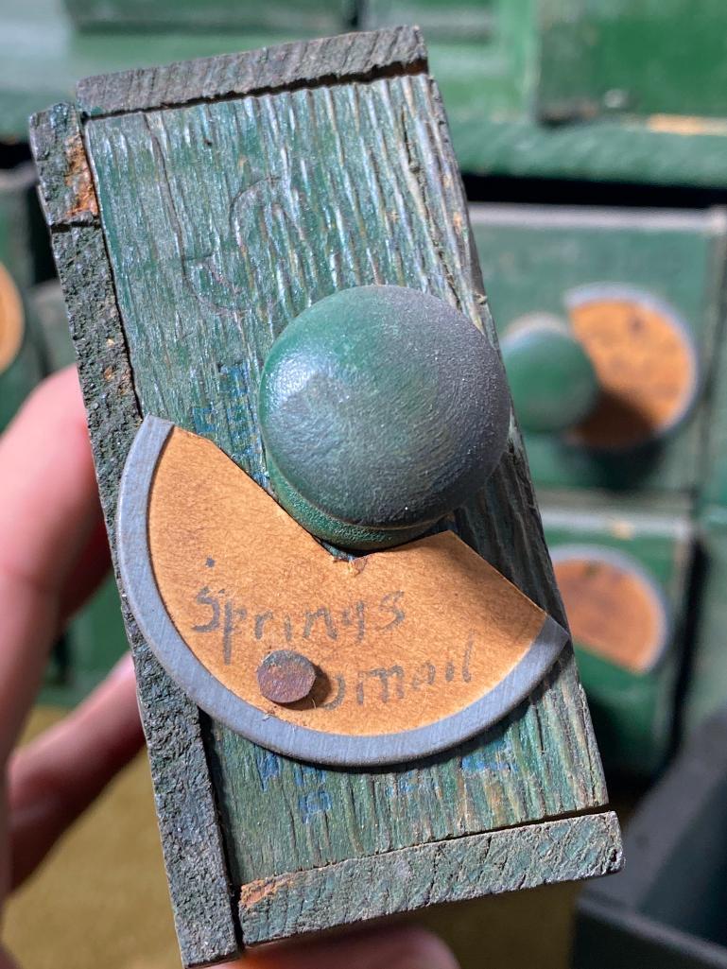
What distance separates the green wooden knob seen at (381, 414) from the camera? Use a full sentence.
The green wooden knob seen at (381, 414) lies at roughly 0.171 m from the camera.
distance from the metal crescent label holder seen at (319, 614) to the green wooden knob seen at (381, 414)? Use a full sentence.
The metal crescent label holder seen at (319, 614) and the green wooden knob seen at (381, 414) are 0.037 m apart.
Nearer to camera: the surface at (590, 27), or the metal crescent label holder seen at (319, 614)? Use a full sentence.
Between the metal crescent label holder seen at (319, 614) and the surface at (590, 27), the nearer to the camera turns out to be the metal crescent label holder seen at (319, 614).
Distance of the surface at (247, 645) from the lens? Use a full sentence.
Looking through the camera, the surface at (247, 645) is about 0.194 m away.
Can you tell if the surface at (415, 724) is more than 0.4 m away from the camera? Reply YES or NO.
NO
